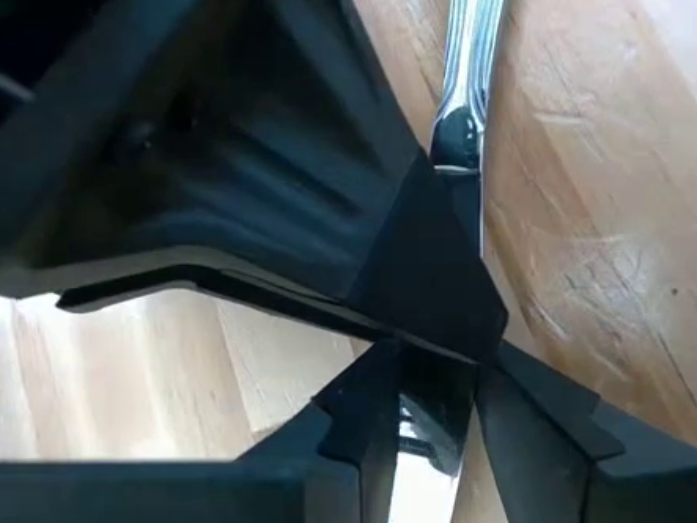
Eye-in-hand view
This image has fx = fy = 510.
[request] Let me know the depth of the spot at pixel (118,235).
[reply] It's about 71 millimeters away.
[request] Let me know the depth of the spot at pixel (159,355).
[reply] It's about 164 millimeters away.
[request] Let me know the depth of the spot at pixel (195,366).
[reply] It's about 153 millimeters away.
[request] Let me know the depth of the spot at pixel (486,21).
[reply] It's about 98 millimeters away.
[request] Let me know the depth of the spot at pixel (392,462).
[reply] It's about 85 millimeters away.
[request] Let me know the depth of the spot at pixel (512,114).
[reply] It's about 95 millimeters away.
